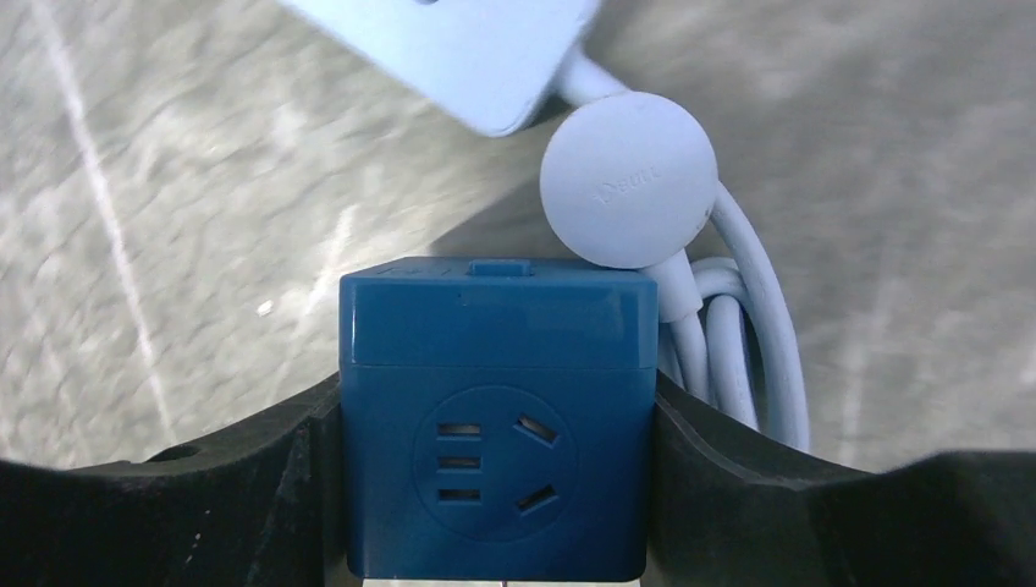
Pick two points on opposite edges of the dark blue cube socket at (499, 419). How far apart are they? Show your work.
Physical size: about 5.7 cm
Edge pixels: (344, 417), (649, 422)
Size in pixels = sqrt((649 - 344)^2 + (422 - 417)^2) = 305 px
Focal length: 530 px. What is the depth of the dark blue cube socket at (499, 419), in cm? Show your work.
Distance = focal length * physical size / size in pixels = 530 * 5.7 / 305 = 9.9 cm
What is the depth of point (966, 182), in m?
0.133
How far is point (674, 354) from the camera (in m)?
0.141
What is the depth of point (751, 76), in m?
0.133
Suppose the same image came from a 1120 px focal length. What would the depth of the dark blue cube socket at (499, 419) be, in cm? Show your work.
Distance = focal length * physical size / size in pixels = 1120 * 5.7 / 305 = 20.9 cm
